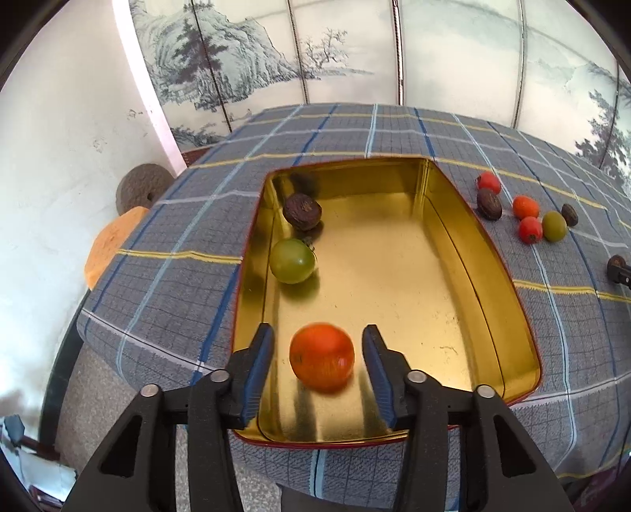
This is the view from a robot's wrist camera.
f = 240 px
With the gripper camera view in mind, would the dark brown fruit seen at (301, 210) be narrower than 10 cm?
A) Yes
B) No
A)
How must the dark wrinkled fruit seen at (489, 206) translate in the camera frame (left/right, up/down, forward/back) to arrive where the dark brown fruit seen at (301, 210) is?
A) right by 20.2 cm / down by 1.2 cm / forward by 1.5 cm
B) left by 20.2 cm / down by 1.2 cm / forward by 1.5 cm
B)
